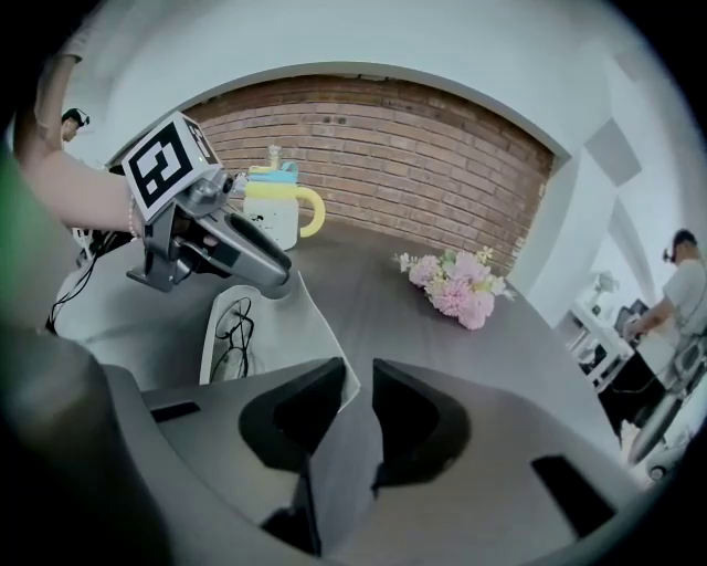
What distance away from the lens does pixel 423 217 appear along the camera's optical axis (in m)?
0.71

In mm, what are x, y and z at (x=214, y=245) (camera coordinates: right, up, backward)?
(-122, 30, -119)

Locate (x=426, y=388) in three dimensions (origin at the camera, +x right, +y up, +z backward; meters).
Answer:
(0.034, -0.051, -0.068)

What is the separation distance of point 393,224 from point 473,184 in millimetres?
418

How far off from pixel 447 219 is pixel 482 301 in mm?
631

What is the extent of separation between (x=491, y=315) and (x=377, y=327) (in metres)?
0.26

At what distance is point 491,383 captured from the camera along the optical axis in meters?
0.15

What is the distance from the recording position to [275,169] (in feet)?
0.87

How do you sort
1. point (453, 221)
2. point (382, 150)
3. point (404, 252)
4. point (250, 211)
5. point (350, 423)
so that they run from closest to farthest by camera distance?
point (350, 423) < point (250, 211) < point (404, 252) < point (382, 150) < point (453, 221)

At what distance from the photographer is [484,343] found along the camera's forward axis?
21.3 centimetres

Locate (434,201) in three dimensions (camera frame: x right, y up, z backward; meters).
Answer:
(0.357, 0.355, -0.672)

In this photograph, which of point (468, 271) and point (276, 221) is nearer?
point (468, 271)

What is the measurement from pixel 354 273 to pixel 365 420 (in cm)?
24.2

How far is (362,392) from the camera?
0.444 feet

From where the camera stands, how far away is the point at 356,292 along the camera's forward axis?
0.27 metres

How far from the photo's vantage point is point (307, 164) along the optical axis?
0.69 m

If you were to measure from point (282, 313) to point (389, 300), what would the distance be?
0.534ft

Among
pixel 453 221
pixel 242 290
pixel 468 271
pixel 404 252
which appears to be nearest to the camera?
pixel 242 290

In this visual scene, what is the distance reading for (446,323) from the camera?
0.24m

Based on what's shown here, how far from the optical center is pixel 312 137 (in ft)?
2.04

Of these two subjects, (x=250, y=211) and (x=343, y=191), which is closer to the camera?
(x=250, y=211)

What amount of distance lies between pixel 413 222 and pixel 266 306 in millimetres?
728
